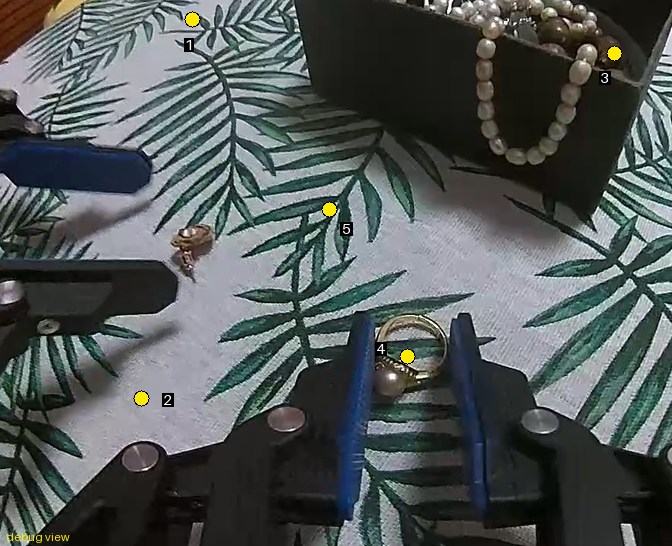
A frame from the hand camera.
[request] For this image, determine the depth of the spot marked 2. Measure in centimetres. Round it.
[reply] 14 cm.
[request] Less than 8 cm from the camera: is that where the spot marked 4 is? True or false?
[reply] false
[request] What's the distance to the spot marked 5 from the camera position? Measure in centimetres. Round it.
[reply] The depth is 16 cm.
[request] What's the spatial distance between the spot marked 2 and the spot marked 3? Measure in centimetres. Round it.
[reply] That's roughly 23 cm.
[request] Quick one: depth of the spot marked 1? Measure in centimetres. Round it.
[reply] 26 cm.
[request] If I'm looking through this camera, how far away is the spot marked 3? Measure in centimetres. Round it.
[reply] Somewhere near 17 cm.
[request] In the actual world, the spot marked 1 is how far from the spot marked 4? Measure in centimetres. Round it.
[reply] ~25 cm
